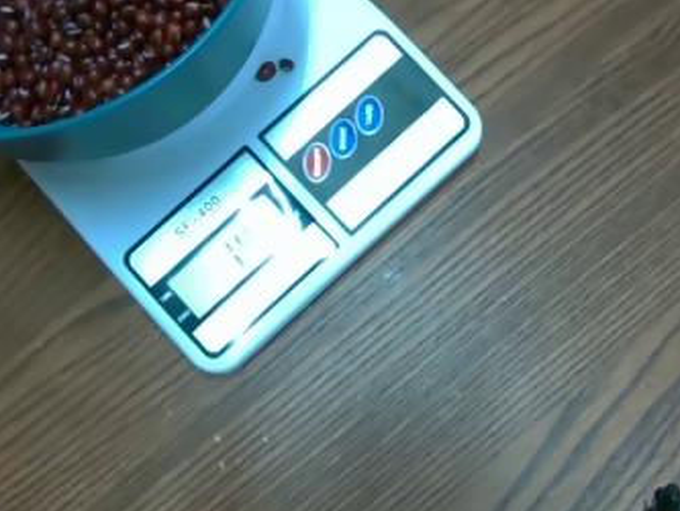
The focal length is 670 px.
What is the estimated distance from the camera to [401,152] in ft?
0.886

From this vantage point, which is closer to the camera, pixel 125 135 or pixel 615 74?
pixel 125 135

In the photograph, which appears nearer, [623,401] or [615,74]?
[623,401]

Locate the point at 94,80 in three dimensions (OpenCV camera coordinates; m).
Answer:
(-0.090, -0.064, 0.245)

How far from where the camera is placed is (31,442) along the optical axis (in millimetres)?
269

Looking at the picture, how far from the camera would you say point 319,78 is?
274 millimetres

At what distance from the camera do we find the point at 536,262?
0.272 meters

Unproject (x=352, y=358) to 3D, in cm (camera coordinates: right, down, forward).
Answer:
(0.5, 4.2, 26.8)

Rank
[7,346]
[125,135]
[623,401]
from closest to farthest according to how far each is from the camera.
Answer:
1. [125,135]
2. [623,401]
3. [7,346]

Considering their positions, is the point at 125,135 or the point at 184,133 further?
the point at 184,133

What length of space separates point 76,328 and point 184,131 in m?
0.095

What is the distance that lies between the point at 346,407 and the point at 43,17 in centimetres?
18.9

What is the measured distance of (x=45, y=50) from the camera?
251 mm

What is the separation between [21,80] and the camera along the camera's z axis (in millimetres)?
251

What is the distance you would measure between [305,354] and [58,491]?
11.6 cm

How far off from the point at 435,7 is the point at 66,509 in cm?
26.7

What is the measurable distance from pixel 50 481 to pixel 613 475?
0.225m

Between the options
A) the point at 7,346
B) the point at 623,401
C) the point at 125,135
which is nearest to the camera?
the point at 125,135

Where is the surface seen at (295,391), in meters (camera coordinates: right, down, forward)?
(-0.018, 0.055, 0.267)

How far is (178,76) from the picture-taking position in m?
0.200

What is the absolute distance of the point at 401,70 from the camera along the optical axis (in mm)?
275

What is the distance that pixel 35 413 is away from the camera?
0.892 ft

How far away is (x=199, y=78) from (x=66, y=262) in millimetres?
120
